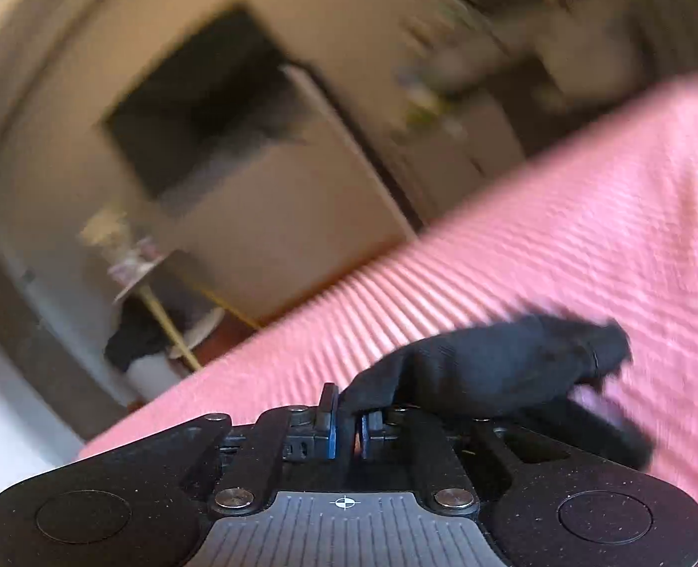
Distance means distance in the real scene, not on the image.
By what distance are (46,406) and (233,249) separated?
2.127 meters

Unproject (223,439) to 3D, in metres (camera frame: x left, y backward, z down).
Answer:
(0.029, -0.076, 0.035)

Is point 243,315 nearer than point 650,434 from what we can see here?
No

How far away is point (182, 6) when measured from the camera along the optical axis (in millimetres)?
1166

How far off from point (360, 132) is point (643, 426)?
118.8 cm

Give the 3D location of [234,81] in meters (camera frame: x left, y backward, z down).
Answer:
(0.442, -1.262, -0.793)

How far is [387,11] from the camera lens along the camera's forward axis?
3.651 feet

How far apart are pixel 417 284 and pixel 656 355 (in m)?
0.226

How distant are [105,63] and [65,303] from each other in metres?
1.404

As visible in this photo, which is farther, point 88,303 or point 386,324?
point 88,303

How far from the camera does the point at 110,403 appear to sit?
2.045 meters

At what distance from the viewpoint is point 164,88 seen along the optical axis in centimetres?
126.7

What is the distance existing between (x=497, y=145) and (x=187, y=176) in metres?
1.242

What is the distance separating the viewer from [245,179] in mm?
1485

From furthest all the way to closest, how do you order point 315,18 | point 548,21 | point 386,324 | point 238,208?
point 238,208
point 315,18
point 548,21
point 386,324

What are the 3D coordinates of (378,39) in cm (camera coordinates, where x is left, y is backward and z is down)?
(-10.7, -116.3, -89.8)

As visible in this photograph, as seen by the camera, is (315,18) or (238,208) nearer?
(315,18)

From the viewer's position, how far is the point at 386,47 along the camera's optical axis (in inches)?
46.18

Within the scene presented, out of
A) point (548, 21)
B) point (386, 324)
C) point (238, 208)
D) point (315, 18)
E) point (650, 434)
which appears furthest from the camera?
point (238, 208)

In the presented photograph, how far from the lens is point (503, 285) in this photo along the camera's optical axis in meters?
0.261

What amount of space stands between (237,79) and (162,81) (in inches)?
13.64

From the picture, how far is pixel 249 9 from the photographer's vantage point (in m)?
1.133

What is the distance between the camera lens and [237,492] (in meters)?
0.057
